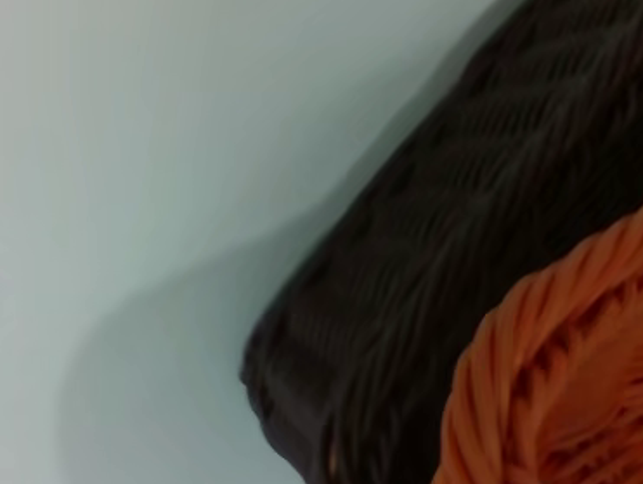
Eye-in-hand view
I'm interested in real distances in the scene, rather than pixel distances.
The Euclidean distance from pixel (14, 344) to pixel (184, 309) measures five centimetres.
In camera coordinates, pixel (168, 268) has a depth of thirty-two centimetres.
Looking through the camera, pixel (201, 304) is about thirty-three centimetres away.
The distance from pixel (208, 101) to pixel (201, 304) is six centimetres.
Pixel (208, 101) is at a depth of thirty-one centimetres.
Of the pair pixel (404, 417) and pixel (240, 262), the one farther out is pixel (240, 262).
